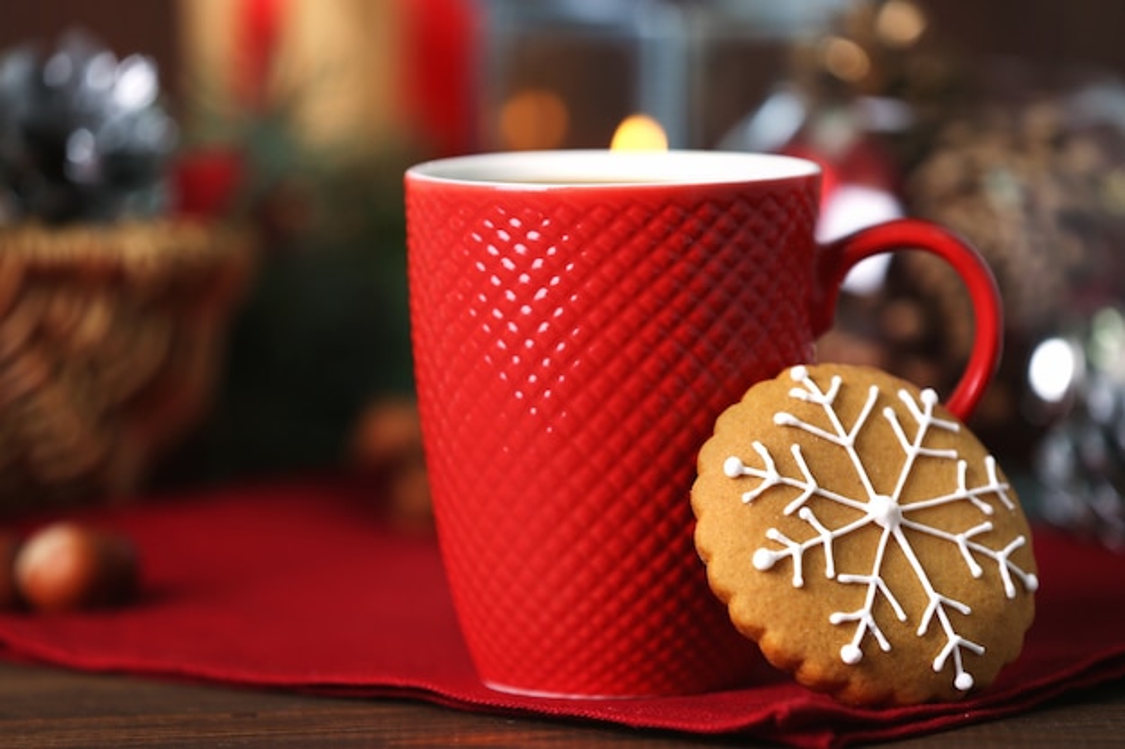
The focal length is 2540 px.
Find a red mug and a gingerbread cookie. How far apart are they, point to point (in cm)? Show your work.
Red mug: pixel (611, 388), depth ≈ 46.6 cm
Gingerbread cookie: pixel (865, 537), depth ≈ 45.9 cm
Gap in the image plane ≈ 5.3 cm
Depth gap = 46.6 - 45.9 = 0.7 cm
Straight-line distance = √(gap in the image plane² + depth gap²) = √(5.3² + 0.7²) = 5.3 cm
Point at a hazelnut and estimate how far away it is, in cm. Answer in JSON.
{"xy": [74, 568], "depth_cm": 54.9}
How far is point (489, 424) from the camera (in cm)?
47.4
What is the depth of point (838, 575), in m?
0.45
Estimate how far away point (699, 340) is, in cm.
46.7
